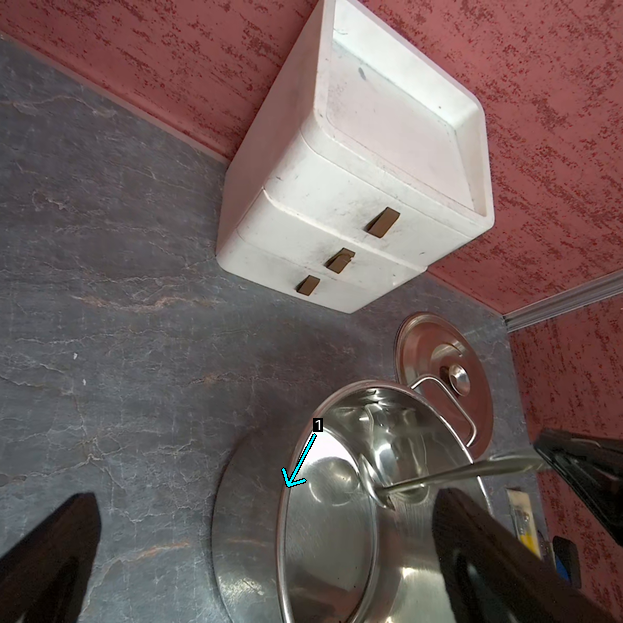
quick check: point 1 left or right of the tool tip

Right.

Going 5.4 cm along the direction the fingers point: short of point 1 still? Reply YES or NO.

YES.

